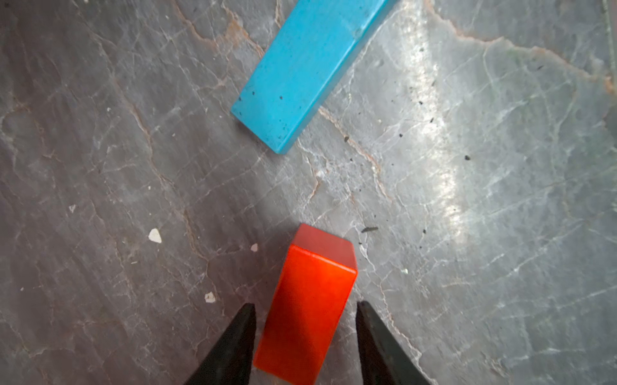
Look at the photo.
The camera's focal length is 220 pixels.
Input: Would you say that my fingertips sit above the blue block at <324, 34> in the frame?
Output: No.
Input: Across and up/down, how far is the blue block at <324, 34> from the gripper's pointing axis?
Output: It's 0.7 centimeters to the right and 10.2 centimeters up.
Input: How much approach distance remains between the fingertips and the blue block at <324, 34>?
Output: 4.3 centimeters or so.
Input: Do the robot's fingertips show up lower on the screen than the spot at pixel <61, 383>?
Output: No.
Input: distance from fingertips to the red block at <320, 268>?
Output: It's 2.4 centimeters.
